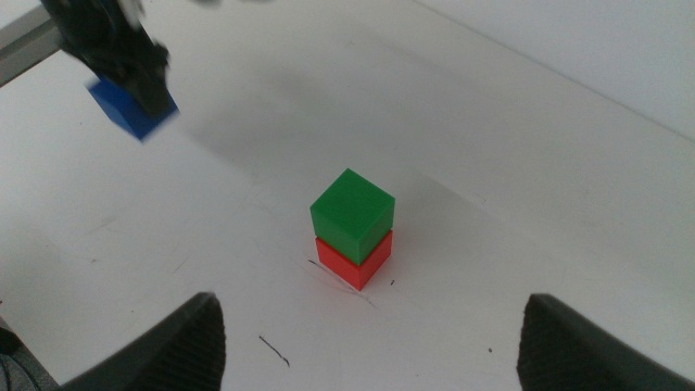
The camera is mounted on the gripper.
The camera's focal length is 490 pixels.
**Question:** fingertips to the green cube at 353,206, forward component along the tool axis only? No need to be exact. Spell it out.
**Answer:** Two hundred fifty-nine millimetres

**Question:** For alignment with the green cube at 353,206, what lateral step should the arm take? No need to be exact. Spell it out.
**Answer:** Left three millimetres

